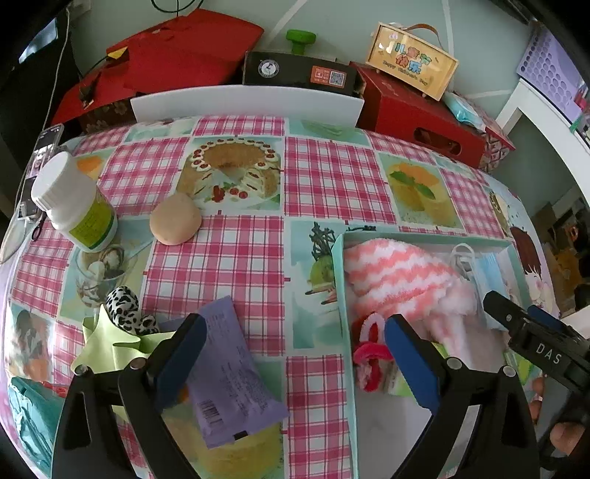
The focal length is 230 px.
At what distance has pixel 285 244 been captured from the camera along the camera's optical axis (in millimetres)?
194

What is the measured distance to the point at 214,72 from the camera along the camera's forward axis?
0.792ft

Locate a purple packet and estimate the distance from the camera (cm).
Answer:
(229, 369), 13.0 cm

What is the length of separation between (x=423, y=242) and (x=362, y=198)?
7.8 centimetres

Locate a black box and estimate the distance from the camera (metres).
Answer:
[299, 70], 0.254 metres

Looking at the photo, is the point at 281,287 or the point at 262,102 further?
the point at 262,102

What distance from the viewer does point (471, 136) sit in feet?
1.140

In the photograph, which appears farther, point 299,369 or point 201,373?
point 299,369

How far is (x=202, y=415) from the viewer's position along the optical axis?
107 mm

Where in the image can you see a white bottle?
(74, 203)

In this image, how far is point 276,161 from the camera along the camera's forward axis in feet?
0.775

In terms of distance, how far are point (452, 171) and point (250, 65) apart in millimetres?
356

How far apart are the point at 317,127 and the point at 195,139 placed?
160 millimetres

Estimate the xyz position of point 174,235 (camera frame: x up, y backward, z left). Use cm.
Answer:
(1.5, -17.3, 10.1)

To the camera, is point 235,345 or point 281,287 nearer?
point 235,345

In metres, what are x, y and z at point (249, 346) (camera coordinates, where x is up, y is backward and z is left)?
(-0.068, -0.153, 0.032)

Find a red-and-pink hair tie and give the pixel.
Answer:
(369, 350)

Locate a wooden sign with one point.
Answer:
(411, 61)

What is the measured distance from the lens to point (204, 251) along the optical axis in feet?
0.597

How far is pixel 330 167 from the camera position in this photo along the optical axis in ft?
0.797

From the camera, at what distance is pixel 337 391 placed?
144 mm

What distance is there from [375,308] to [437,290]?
0.048m
